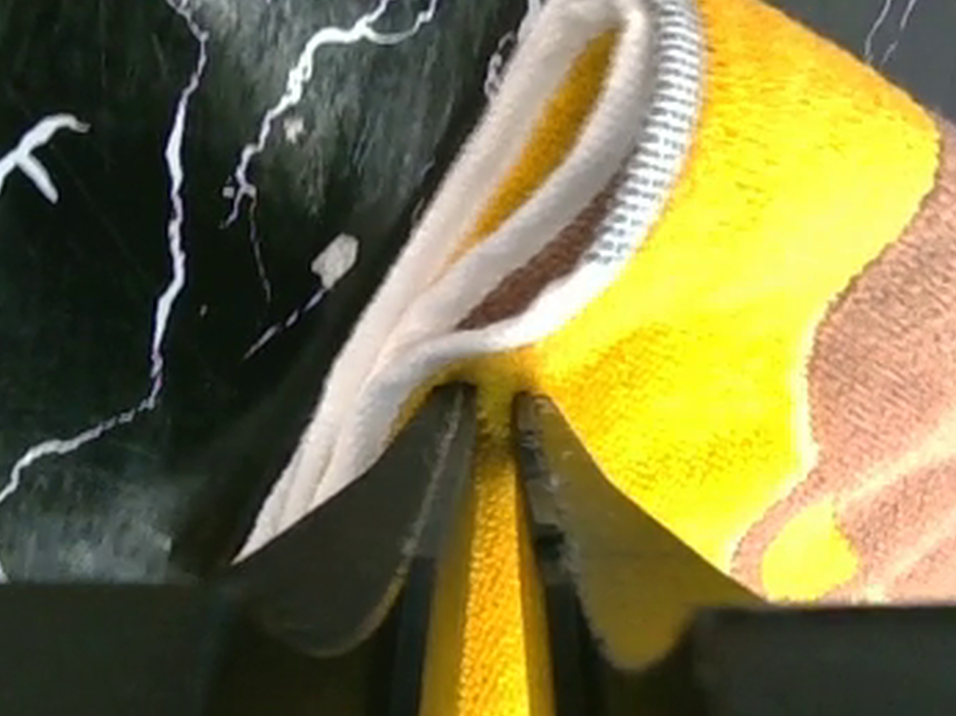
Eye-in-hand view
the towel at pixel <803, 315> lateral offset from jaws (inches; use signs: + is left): -1.8
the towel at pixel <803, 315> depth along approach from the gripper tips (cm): 1.5
